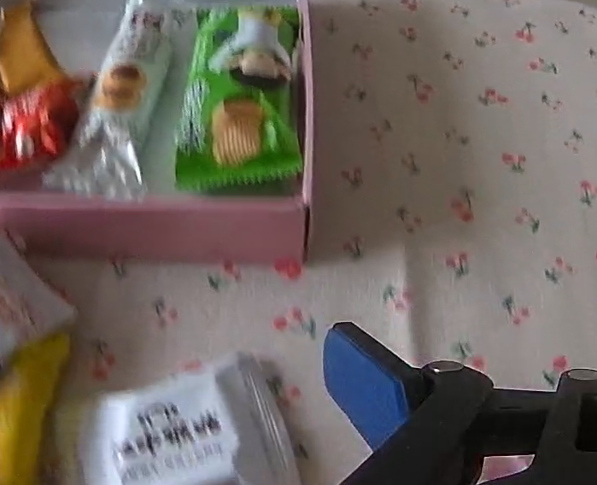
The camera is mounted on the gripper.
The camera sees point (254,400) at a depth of 23.8 cm.
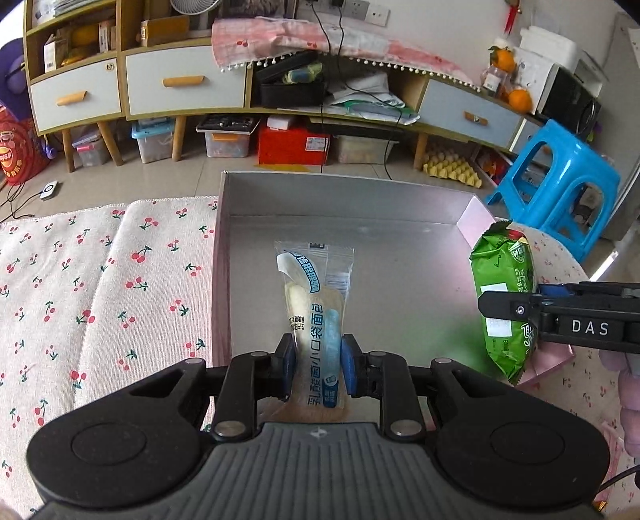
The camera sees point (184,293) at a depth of 19.1 cm.
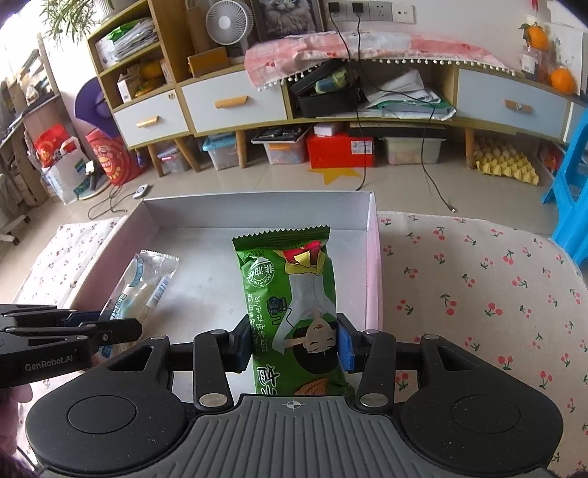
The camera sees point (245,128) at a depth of 88.7 cm.
